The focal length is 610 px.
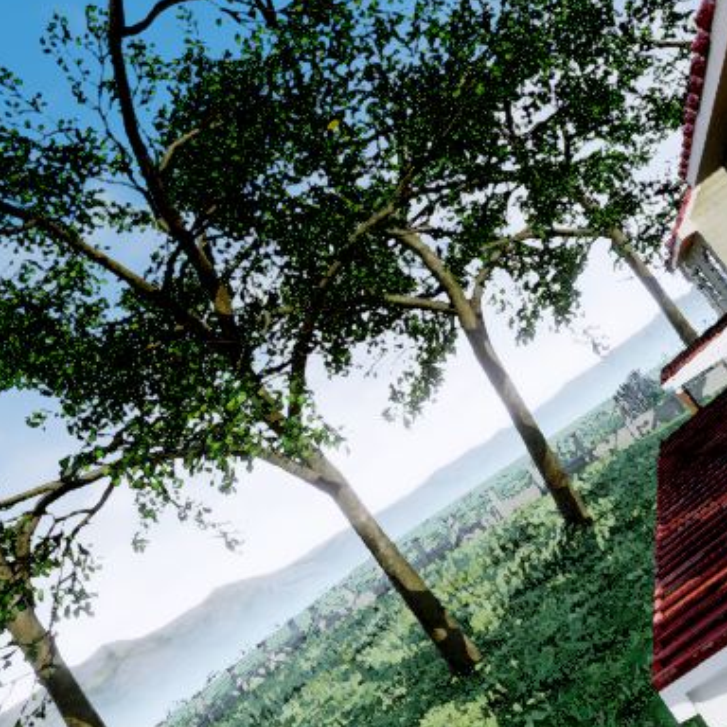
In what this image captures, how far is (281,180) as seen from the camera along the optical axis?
1481 cm

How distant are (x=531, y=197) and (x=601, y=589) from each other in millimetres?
24577

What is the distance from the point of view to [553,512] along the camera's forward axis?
88.8ft

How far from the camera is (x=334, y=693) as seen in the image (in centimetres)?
2389

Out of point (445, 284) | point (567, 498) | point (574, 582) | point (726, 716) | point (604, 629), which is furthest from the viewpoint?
point (445, 284)

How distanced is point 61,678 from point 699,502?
26.0m

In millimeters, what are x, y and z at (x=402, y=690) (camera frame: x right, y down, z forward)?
(1244, 9525, 17601)

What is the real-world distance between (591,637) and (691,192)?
11.4 m

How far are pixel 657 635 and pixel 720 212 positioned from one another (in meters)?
15.4

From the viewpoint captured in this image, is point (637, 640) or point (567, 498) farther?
point (567, 498)

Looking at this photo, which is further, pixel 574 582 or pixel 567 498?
pixel 567 498

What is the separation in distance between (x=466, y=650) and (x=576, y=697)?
5.49 m

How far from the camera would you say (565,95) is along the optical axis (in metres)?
40.2

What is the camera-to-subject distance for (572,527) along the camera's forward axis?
21573 mm

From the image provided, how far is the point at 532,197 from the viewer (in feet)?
109

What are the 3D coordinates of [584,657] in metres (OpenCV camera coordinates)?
(4.43, 5.86, 11.50)

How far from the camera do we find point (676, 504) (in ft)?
15.5

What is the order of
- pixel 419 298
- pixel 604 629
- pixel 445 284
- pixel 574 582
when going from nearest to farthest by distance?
1. pixel 604 629
2. pixel 574 582
3. pixel 445 284
4. pixel 419 298

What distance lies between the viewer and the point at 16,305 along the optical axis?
2740cm

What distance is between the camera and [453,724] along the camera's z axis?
1269 cm

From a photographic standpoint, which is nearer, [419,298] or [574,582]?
[574,582]

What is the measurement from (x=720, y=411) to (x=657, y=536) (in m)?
2.91

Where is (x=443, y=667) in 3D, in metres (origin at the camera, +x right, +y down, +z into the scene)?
(2.42, 8.76, 17.23)
